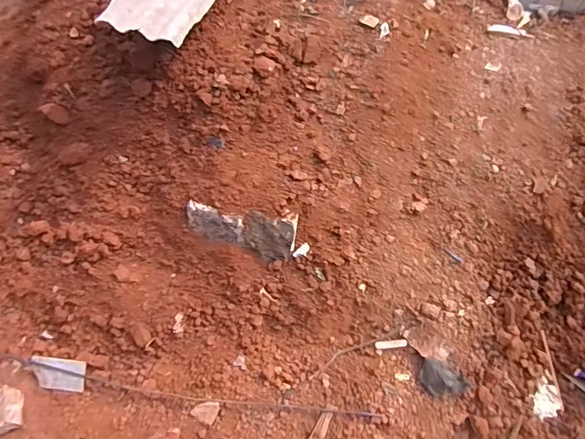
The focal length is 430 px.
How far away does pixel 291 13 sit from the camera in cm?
152.5

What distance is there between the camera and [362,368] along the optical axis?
140.7 cm

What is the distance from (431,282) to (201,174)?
2.754 ft

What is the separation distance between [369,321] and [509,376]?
47.2 centimetres

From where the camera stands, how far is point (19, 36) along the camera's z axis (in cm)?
161.7

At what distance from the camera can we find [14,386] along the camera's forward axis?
1496 millimetres

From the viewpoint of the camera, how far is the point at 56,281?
152.0 cm

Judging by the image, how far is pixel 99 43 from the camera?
1446 millimetres

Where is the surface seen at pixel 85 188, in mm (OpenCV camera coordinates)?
(-702, -106, 1507)

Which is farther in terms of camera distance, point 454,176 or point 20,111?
point 20,111

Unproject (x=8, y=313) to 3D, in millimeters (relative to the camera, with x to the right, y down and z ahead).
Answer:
(-985, 327, 1554)

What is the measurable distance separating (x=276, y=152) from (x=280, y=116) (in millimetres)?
120

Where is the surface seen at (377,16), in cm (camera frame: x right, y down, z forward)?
(31.3, -74.0, 157.1)

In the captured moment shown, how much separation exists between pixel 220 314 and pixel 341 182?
24.14 inches

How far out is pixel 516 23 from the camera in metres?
1.65

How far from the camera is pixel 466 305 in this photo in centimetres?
139.9

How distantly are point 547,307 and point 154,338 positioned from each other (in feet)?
4.23

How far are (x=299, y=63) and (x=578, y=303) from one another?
1.20 m

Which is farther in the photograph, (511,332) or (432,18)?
(432,18)

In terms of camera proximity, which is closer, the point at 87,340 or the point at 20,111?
the point at 87,340

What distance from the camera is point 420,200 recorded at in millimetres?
1482
